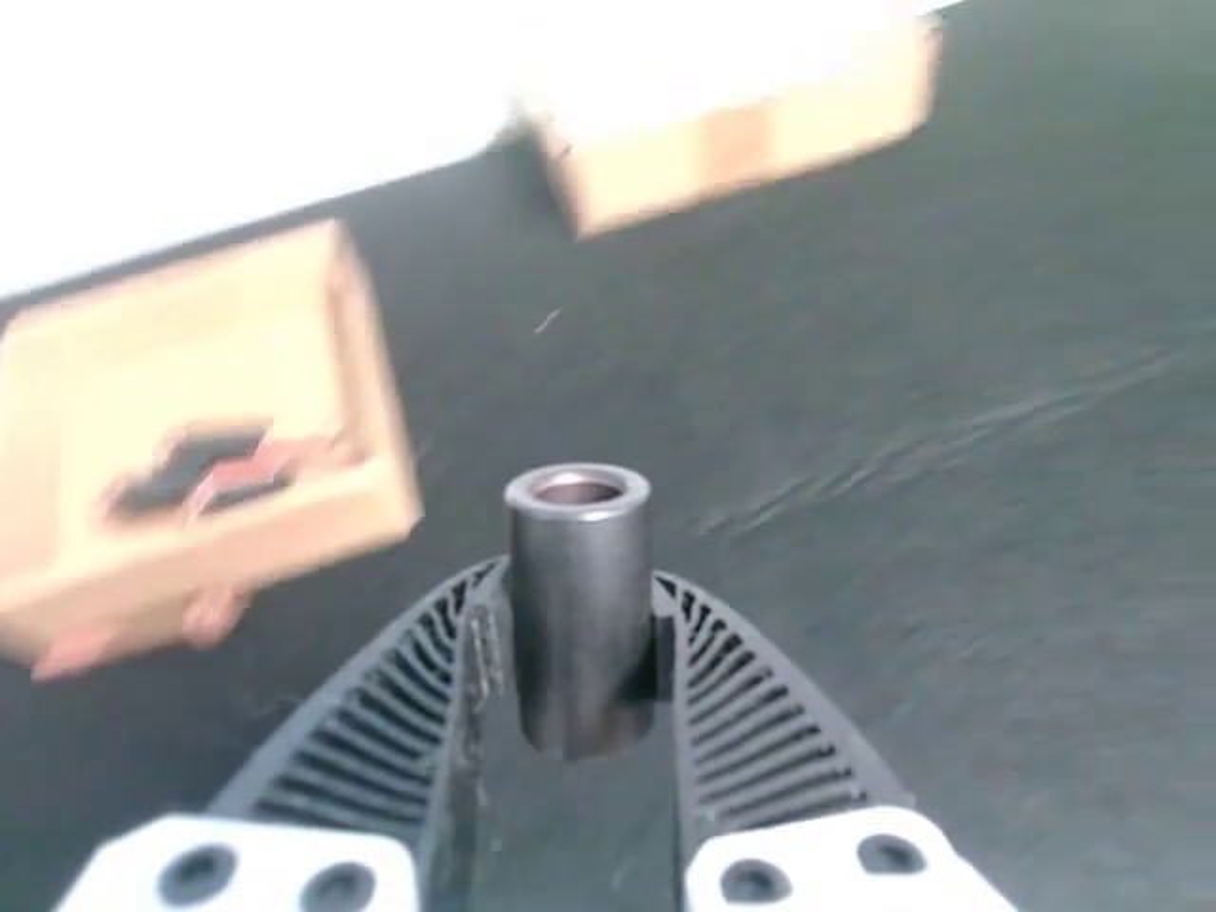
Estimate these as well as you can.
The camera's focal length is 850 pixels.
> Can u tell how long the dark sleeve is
Around 4.1 cm, longest side.
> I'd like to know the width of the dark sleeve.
Roughly 1.9 cm.
